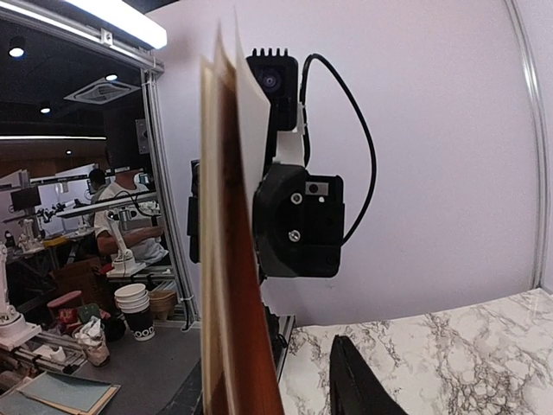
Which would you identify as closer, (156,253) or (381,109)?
(381,109)

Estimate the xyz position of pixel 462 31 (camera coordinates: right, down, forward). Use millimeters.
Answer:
(499, -448, 564)

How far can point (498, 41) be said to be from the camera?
545 mm

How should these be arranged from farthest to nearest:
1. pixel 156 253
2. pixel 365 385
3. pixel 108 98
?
pixel 108 98, pixel 156 253, pixel 365 385

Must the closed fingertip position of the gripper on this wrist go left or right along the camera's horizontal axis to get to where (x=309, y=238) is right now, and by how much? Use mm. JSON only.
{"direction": "right", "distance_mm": 26}

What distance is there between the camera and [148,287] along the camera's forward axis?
1.142 m

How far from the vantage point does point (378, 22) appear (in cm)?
60.5

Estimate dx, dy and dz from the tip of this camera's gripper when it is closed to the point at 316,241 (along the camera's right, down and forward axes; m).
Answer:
(0.030, -0.028, 0.100)

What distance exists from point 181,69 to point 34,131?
4292 mm

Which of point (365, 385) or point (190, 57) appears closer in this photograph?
point (365, 385)

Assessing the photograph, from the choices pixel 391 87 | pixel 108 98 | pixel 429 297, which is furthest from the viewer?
pixel 108 98

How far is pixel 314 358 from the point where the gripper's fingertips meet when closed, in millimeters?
549

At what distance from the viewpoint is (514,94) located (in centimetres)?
56.2

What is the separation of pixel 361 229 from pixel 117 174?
0.730 meters

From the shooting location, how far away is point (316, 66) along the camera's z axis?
2.139 ft

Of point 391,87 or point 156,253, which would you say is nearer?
point 391,87

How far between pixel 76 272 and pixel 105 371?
2539mm

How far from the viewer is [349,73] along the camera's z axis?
64.2 centimetres

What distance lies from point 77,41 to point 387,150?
2.320 ft

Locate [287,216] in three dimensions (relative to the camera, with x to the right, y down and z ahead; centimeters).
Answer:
(1.1, 0.7, 17.5)

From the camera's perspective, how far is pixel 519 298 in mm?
551

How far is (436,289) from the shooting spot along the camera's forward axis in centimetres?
67.8

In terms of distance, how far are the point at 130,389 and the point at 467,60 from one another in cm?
109.8

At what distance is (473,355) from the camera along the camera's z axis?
17.07 inches

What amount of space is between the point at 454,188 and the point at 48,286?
11.921ft

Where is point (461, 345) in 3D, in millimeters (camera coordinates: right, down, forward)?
(396, 287, 477)

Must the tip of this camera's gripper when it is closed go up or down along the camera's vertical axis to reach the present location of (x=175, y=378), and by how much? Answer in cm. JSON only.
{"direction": "down", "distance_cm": 31.7}
